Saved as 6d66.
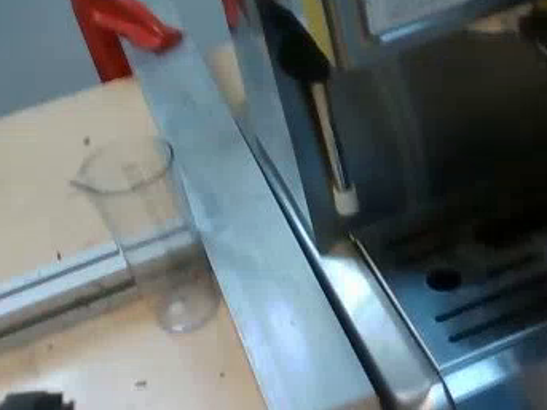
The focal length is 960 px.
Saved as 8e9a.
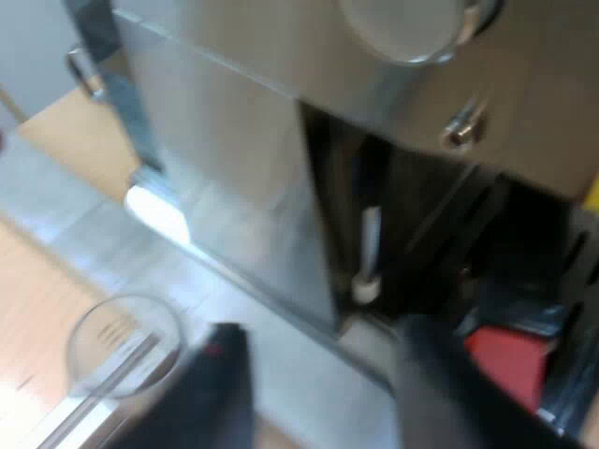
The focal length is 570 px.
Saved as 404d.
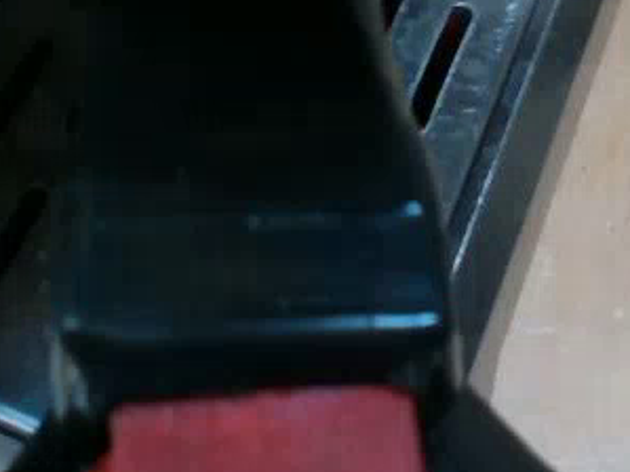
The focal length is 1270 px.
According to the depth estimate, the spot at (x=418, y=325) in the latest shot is 0.08 meters from the camera.
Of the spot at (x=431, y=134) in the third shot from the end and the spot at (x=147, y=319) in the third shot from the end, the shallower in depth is the spot at (x=431, y=134) in the third shot from the end.
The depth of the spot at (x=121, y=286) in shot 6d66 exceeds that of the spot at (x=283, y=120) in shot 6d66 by 0.10 meters.
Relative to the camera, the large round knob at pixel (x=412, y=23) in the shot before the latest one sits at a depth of 0.13 meters.
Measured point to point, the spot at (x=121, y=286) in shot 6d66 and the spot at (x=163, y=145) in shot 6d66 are 0.11 meters apart.
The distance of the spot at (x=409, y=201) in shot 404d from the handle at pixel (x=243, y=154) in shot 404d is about 0.01 meters.
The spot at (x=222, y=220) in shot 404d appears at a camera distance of 0.08 meters.
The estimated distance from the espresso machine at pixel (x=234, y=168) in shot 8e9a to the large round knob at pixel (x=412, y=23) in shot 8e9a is 0.14 meters.
